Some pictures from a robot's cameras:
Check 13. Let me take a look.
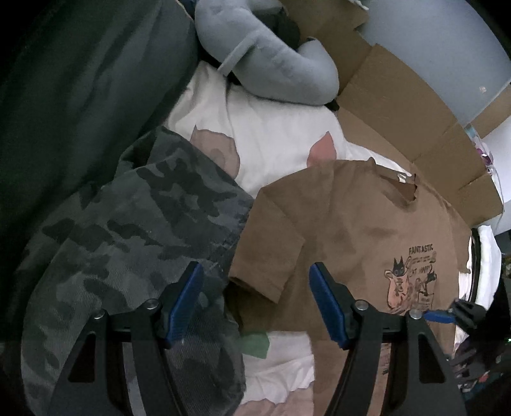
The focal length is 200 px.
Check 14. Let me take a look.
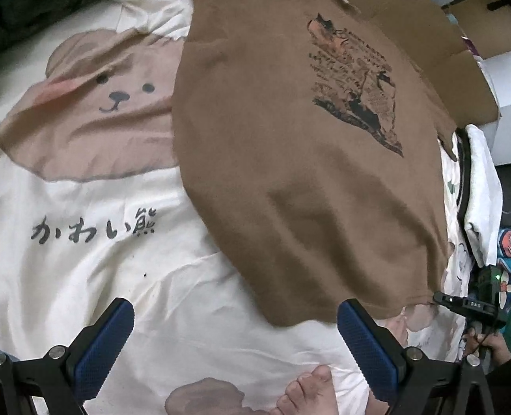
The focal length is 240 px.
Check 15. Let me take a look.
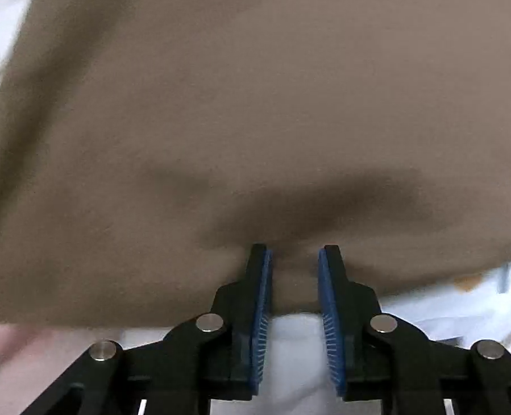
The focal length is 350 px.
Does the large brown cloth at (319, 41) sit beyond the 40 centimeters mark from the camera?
No
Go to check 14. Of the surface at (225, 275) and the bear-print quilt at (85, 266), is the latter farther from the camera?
No
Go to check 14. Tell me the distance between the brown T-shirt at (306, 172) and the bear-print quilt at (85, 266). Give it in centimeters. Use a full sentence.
In the real scene, the brown T-shirt at (306, 172) and the bear-print quilt at (85, 266) are separated by 19 centimeters, point to point.
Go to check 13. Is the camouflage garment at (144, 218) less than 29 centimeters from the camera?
Yes
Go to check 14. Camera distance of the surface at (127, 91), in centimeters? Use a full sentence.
The distance between the lens and the surface at (127, 91) is 16 centimeters.
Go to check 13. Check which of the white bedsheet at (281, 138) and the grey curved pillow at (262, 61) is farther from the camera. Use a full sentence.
When the white bedsheet at (281, 138) and the grey curved pillow at (262, 61) are compared by camera distance, the farther is the white bedsheet.
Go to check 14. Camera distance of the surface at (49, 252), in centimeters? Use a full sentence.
The z-distance from the camera to the surface at (49, 252) is 12 centimeters.
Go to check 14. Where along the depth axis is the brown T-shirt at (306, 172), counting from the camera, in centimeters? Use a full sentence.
The camera's distance to the brown T-shirt at (306, 172) comes out to 20 centimeters.
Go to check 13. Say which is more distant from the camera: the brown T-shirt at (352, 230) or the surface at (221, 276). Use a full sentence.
Of the two, the brown T-shirt at (352, 230) and the surface at (221, 276), the farther is the brown T-shirt at (352, 230).
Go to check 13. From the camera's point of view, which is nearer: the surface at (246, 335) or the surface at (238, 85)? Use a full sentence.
Measured from the camera, the closer of the surface at (246, 335) and the surface at (238, 85) is the surface at (246, 335).
